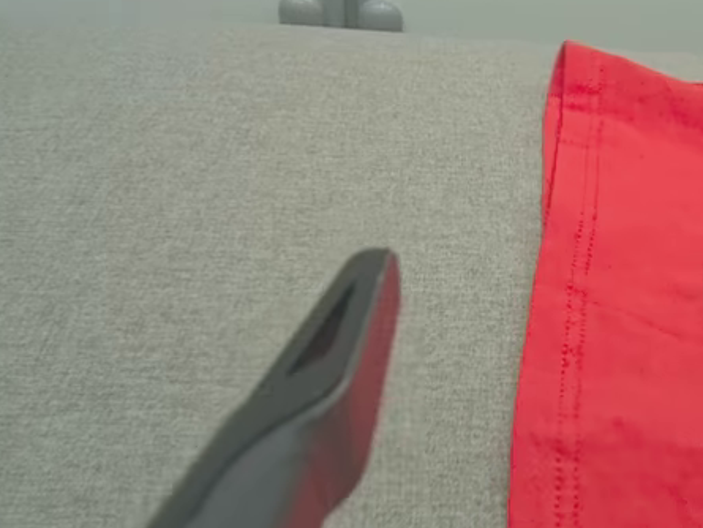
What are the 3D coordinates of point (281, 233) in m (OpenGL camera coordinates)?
(-0.022, 0.011, -0.264)

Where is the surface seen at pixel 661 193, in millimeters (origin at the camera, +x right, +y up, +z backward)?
(111, 26, -263)

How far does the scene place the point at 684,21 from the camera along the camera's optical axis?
2.044 feet

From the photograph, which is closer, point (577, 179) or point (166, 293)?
point (166, 293)

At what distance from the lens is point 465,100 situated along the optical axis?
12.88 inches

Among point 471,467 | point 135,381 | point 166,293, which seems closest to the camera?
point 471,467

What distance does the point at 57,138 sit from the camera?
0.32 metres

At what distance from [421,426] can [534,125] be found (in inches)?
6.08

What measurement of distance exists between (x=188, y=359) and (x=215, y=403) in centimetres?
1.8

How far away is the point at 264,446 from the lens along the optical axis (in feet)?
0.26

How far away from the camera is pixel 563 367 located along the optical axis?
207 millimetres

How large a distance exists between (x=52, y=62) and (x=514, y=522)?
0.29m

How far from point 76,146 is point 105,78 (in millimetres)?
53

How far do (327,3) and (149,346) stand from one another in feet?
1.61

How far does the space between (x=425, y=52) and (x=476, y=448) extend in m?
0.23

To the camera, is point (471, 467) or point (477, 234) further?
point (477, 234)

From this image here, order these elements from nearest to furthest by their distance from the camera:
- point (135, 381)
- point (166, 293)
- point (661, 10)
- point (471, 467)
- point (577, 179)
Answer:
point (471, 467), point (135, 381), point (166, 293), point (577, 179), point (661, 10)

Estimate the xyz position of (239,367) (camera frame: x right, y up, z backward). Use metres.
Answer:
(-0.029, -0.028, -0.224)

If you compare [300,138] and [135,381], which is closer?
[135,381]

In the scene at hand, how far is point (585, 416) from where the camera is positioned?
195 mm

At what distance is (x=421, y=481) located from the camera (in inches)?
7.63

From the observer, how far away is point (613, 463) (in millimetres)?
185

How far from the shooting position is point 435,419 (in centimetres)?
20.5
